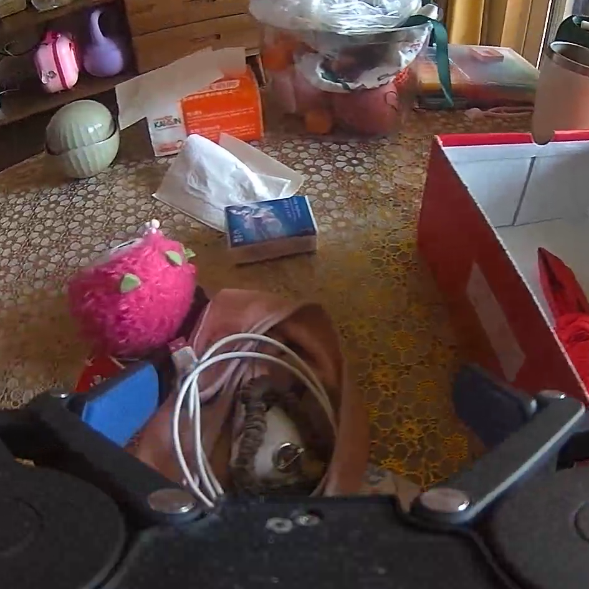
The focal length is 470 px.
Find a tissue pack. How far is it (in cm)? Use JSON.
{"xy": [275, 229], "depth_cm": 38.6}
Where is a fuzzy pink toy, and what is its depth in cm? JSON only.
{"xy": [129, 301], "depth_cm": 27.7}
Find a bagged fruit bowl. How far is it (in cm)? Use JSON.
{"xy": [348, 23], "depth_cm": 40.1}
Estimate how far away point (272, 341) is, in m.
0.287
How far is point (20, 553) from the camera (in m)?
0.042
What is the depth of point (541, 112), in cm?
48.5
